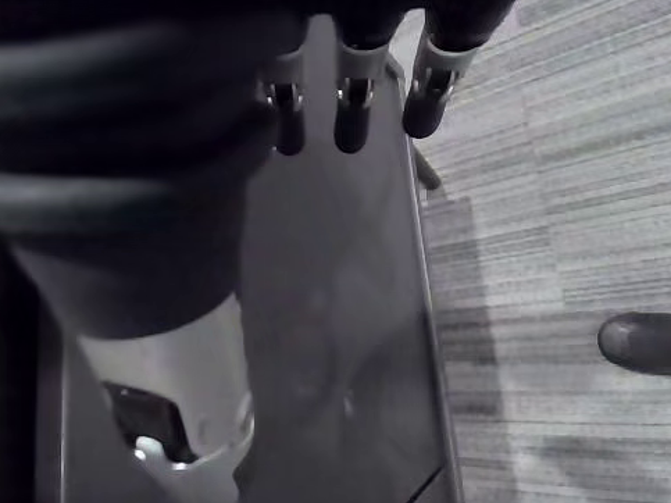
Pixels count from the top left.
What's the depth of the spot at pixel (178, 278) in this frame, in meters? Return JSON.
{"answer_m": 0.060}
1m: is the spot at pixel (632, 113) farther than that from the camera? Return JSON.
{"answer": false}
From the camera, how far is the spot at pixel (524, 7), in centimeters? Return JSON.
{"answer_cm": 69.7}
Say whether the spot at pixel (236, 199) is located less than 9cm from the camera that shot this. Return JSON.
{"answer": true}
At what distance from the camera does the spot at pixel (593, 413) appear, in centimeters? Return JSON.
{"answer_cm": 56.1}
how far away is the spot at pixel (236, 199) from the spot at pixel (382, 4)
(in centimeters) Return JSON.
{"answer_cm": 3.6}
